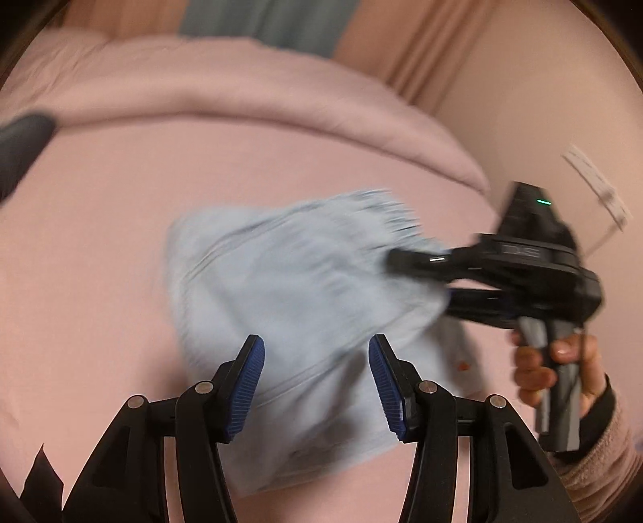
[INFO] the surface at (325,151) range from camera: 46.7 centimetres
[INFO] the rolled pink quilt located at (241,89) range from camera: 37.6 centimetres
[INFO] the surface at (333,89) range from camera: 56.9 centimetres
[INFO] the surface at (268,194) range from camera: 32.5 centimetres
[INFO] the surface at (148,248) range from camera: 21.3 centimetres
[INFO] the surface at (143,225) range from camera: 22.2 centimetres
